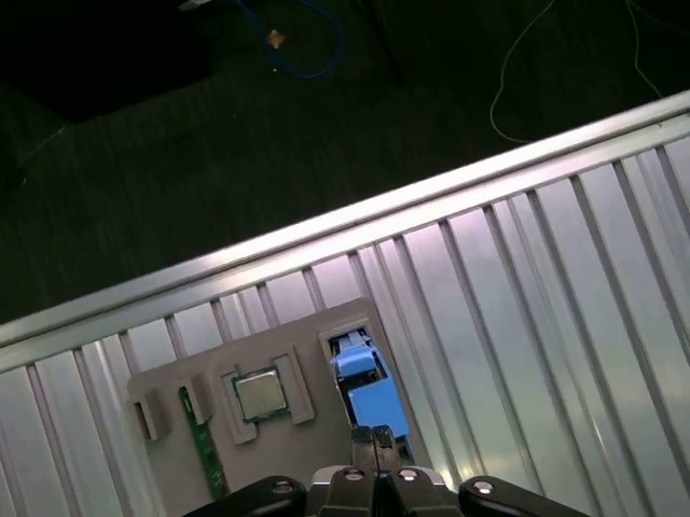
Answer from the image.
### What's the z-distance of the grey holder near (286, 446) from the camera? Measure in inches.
13.2 in

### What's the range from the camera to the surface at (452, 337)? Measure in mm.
349 mm

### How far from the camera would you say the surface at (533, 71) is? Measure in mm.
1208 mm

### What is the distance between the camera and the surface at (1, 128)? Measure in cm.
115.7 cm

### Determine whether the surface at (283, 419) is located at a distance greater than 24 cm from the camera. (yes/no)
yes

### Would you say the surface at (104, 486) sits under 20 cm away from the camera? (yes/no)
no

